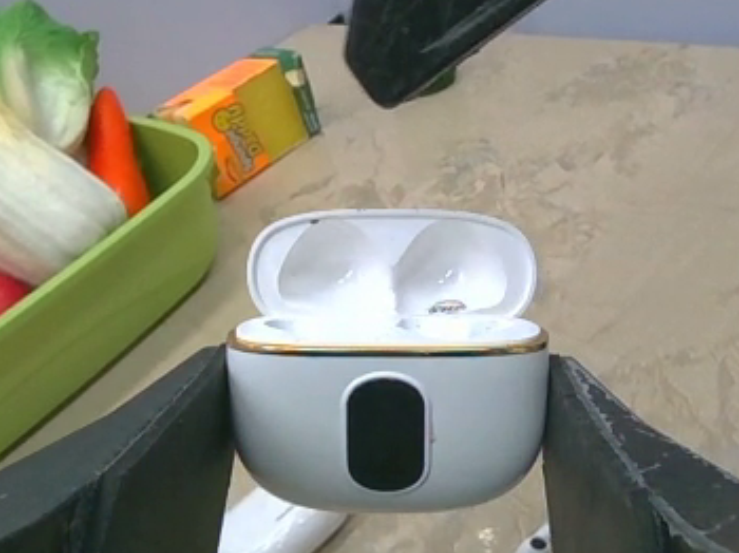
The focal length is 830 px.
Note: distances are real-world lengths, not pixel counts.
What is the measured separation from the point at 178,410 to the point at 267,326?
0.026 meters

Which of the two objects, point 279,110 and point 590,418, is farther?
point 279,110

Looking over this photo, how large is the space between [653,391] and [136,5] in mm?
598

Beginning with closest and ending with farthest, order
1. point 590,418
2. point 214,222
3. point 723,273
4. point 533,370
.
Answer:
point 590,418
point 533,370
point 723,273
point 214,222

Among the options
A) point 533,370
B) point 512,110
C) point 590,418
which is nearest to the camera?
point 590,418

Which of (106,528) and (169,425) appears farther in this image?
(169,425)

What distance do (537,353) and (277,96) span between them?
1.791ft

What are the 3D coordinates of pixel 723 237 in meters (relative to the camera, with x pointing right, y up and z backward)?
(0.202, 0.022, -0.454)

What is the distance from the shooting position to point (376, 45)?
13.3 cm

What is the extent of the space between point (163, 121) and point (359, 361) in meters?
0.488

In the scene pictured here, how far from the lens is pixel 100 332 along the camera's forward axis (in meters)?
0.477

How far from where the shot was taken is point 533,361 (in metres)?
0.132

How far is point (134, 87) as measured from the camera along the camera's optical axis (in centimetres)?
78.2

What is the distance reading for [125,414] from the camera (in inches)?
4.51

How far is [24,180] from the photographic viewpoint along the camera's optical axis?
0.444 meters

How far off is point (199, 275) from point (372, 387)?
42.4 centimetres

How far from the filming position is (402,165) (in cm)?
61.2

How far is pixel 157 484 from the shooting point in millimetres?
105

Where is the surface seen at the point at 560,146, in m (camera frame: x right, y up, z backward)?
(0.137, 0.093, -0.580)

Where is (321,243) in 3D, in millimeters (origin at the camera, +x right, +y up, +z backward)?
(-8, 6, -148)

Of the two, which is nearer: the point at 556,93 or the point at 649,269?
the point at 649,269

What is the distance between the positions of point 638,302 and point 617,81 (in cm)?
27.5

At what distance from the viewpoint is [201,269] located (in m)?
0.537
